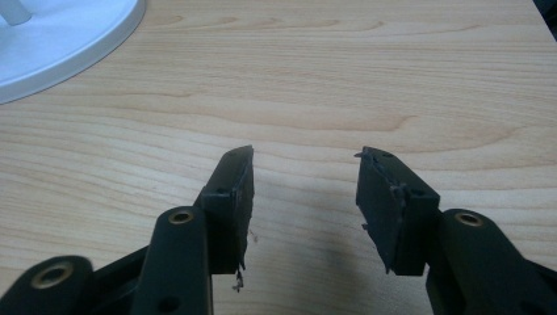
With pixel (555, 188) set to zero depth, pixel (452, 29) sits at 7.4 cm.
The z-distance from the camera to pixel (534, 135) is 14.3 cm.
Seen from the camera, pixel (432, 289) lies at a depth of 6.9 cm.
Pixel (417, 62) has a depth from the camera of 18.4 cm.
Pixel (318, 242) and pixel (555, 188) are 10.8 cm apart.
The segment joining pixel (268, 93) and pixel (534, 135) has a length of 14.3 cm.
